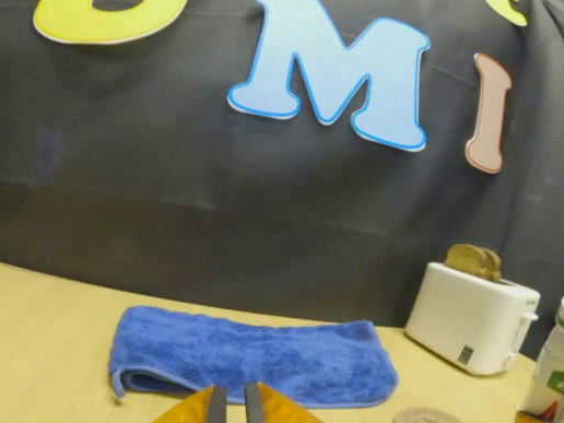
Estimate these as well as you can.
Given the point at (394, 269) and the point at (151, 121), return the one farther from the camera. -> The point at (394, 269).
Order the point at (58, 280) and the point at (109, 399) by distance to the camera: which is closest? -> The point at (109, 399).
How far from the camera would you say the point at (187, 250) is? -> 67.0 centimeters.
Would you say the point at (466, 95) or the point at (195, 351) is farther from the camera? -> The point at (466, 95).
Say how far the point at (195, 351) is from the point at (151, 121). -> 47.6 centimeters.
